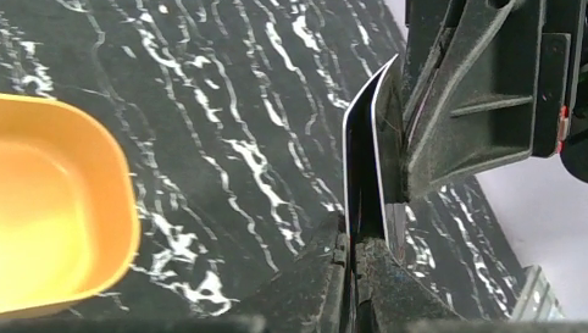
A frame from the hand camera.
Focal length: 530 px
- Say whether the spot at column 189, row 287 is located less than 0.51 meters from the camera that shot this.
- yes
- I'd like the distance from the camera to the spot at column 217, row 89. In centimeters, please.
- approximately 43.1 centimeters
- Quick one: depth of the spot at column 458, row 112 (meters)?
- approximately 0.180 meters
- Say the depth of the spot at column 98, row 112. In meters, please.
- approximately 0.348 meters
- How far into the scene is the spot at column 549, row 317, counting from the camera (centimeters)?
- approximately 72.0 centimeters
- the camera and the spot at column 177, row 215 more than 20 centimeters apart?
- yes
